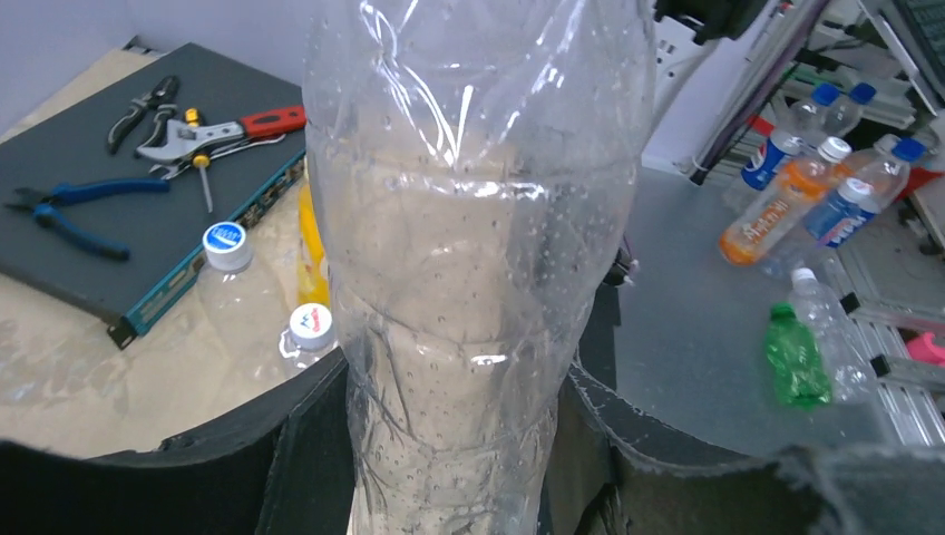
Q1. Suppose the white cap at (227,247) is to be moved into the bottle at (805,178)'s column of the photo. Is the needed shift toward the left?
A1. no

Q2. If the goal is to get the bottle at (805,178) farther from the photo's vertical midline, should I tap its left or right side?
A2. left

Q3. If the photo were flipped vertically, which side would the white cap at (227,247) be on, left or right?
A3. left

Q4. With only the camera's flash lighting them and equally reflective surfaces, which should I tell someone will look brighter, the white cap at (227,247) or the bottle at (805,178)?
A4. the white cap

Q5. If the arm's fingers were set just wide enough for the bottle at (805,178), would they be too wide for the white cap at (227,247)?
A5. yes

